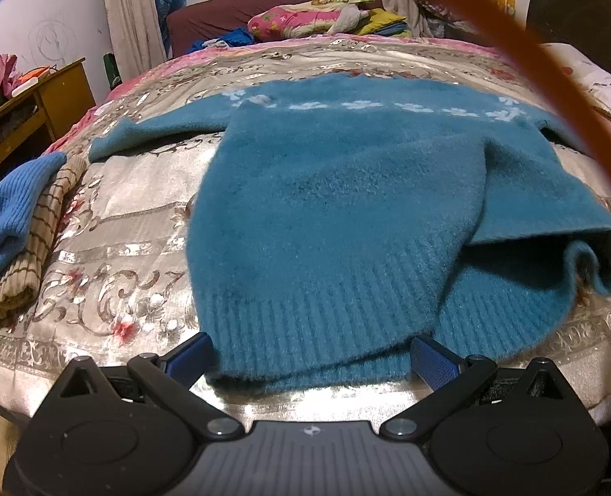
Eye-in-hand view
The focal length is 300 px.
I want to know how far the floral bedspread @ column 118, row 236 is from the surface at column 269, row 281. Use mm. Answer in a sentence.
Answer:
The direct distance between the floral bedspread @ column 118, row 236 and the surface at column 269, row 281 works out to 168 mm.
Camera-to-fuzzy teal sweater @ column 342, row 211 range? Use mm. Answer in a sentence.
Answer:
In camera coordinates, the fuzzy teal sweater @ column 342, row 211 has a depth of 218 mm.
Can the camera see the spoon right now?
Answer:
no
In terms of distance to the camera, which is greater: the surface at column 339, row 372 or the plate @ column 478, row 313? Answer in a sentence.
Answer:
I can't see the plate here.
